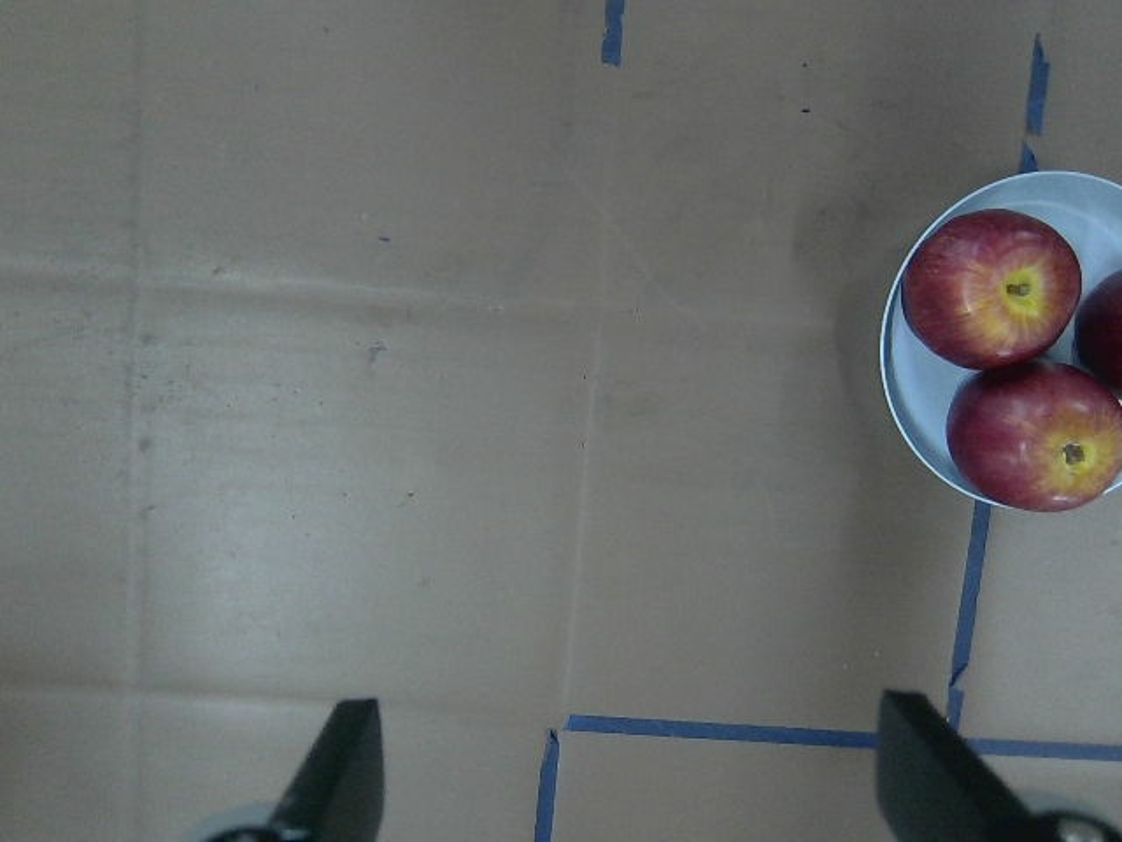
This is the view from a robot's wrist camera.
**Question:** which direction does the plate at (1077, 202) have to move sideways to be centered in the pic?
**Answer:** left

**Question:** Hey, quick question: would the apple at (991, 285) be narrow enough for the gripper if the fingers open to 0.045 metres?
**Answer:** no

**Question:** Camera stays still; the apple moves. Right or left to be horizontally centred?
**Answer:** left

